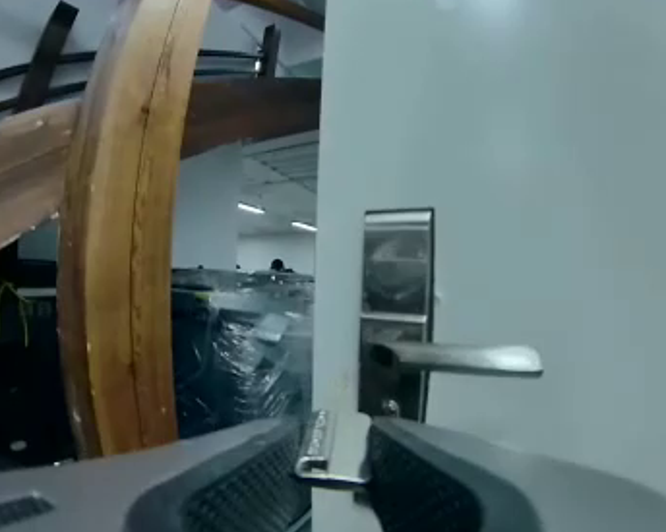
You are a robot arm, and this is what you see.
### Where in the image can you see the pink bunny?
not visible

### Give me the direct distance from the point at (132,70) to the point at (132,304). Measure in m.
0.373 m

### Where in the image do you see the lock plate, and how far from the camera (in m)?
(393,306), 0.267 m

